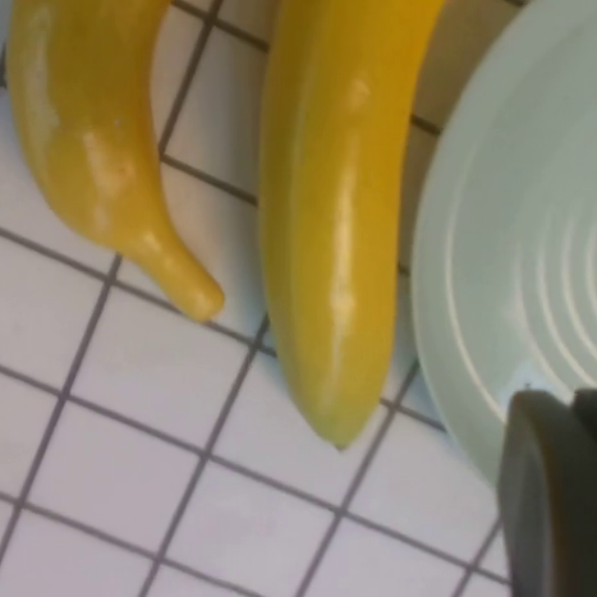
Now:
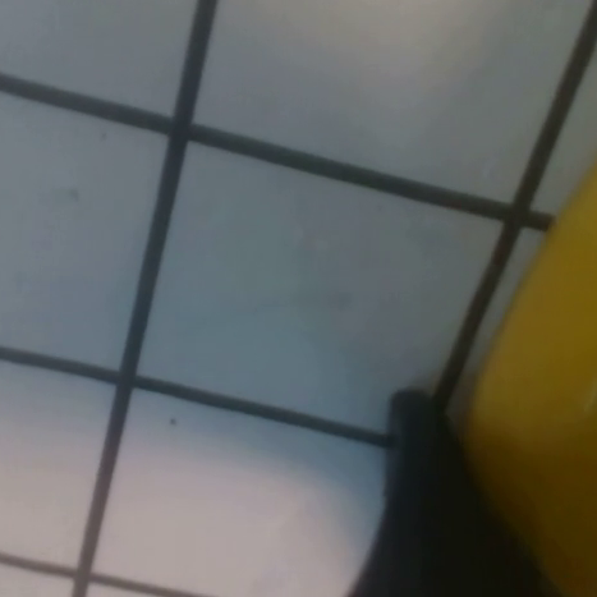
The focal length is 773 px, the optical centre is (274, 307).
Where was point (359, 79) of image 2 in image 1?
out of view
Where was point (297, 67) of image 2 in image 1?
out of view
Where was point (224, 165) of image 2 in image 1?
out of view
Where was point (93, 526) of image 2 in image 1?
out of view
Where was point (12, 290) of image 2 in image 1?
out of view
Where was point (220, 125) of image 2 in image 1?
out of view
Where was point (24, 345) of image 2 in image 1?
out of view
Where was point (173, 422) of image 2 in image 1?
out of view
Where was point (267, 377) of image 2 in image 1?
out of view
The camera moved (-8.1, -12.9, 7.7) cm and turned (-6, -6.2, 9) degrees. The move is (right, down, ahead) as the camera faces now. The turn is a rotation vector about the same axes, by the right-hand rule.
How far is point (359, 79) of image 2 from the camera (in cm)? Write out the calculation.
Match in image 1: out of view, so can't triangulate
Depth: about 10.8 cm
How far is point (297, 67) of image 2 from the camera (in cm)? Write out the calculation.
Match in image 1: out of view, so can't triangulate
Depth: about 10.7 cm
